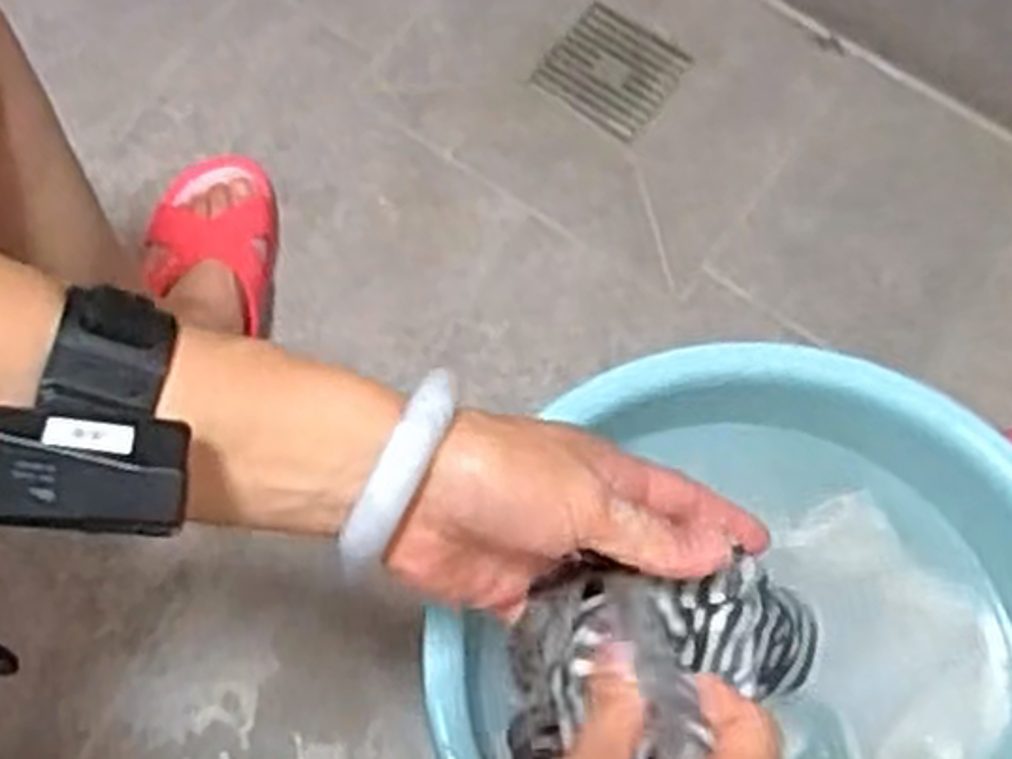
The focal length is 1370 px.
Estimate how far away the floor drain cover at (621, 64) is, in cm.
110.0
